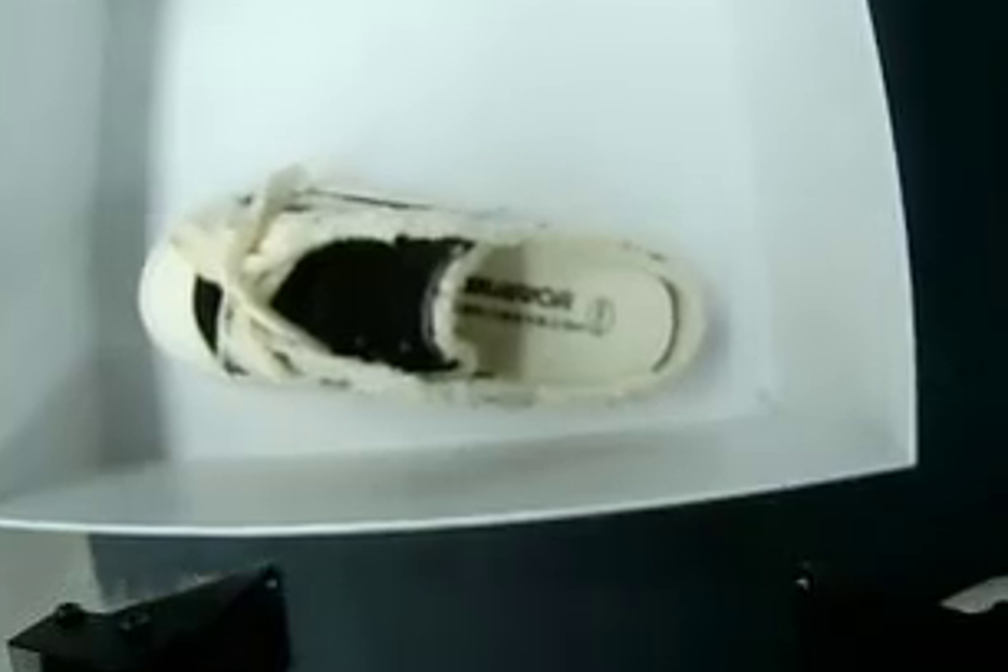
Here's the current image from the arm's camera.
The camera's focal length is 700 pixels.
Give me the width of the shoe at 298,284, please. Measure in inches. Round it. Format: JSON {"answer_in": 3}
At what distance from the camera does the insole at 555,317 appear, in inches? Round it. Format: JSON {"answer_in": 12}
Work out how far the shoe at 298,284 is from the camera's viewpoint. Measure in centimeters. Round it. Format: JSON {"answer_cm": 28}
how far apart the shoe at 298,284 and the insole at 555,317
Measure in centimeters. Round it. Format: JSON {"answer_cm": 11}
